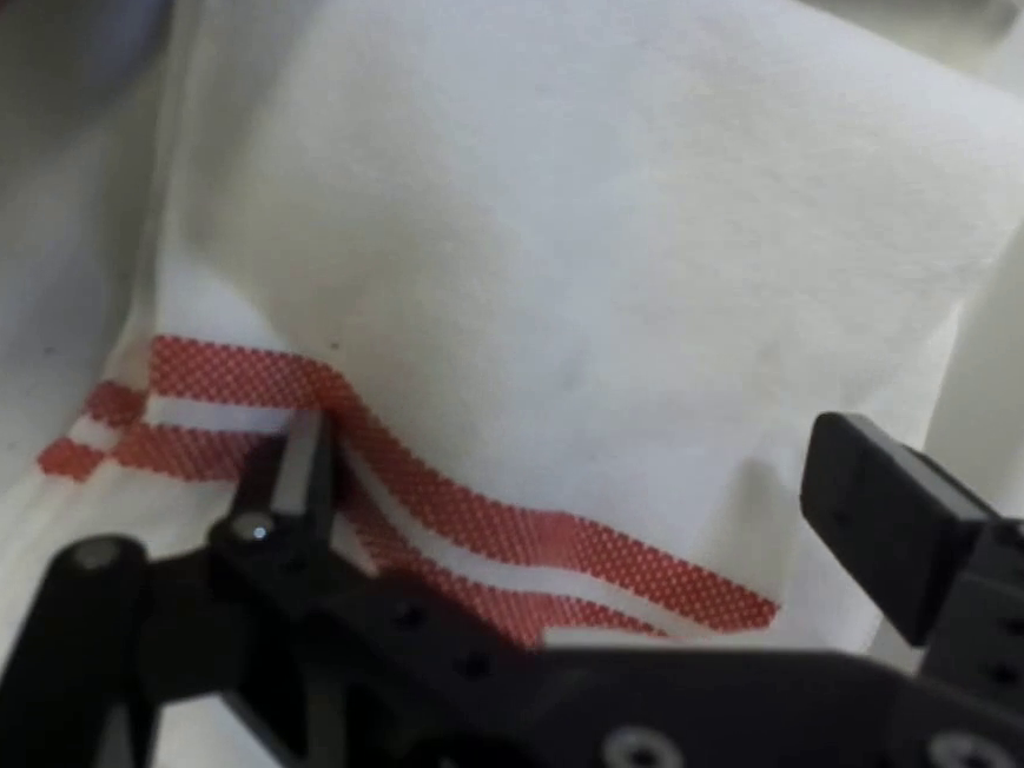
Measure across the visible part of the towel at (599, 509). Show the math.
True span ≈ 15.7 cm
Endpoints: (133, 301), (872, 632)
Span in pixels = √((872 - 133)² + (632 - 301)²) = 810 px
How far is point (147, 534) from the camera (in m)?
0.152
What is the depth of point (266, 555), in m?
0.109
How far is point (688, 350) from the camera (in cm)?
15.3
